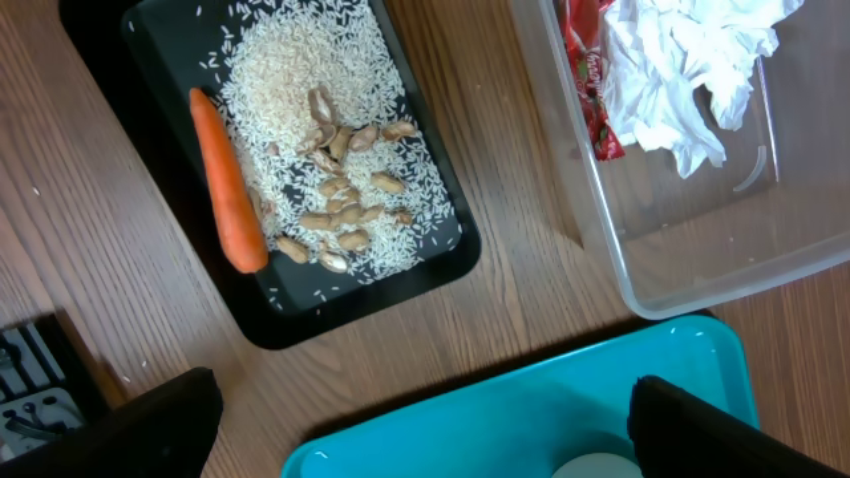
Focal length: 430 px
What's the horizontal offset of the red wrapper at pixel column 582, row 28 from the tool tip in this view, in centimetres? Roughly is fine.
=> To be in line with the red wrapper at pixel column 582, row 28, the fingertips should slide 10 centimetres to the right.
From the wrist camera, does the carrot at pixel column 241, row 237 show up left or right of the gripper?
=> The lateral correction needed for the carrot at pixel column 241, row 237 is to the left.
I need to center on the black tray at pixel column 142, row 92. Shift left or right?
=> Compared with the jaws, the black tray at pixel column 142, row 92 is off to the left.
Compared with the jaws, is the rice at pixel column 311, row 45 on the left or the right?
=> To line up with the rice at pixel column 311, row 45, the gripper must shift left.
How far in front of the tool tip does the black tray at pixel column 142, row 92 sit along the tool axis, ignoring sideways offset, in centimetres? Roughly is fine.
=> Depth-wise, along the approach, the black tray at pixel column 142, row 92 lies in front of the fingers by 24 centimetres.
In the robot's wrist image, does the tool tip move up or down to aim at the black tray at pixel column 142, row 92?
=> The gripper, to aim squarely at the black tray at pixel column 142, row 92, must move in the image up.
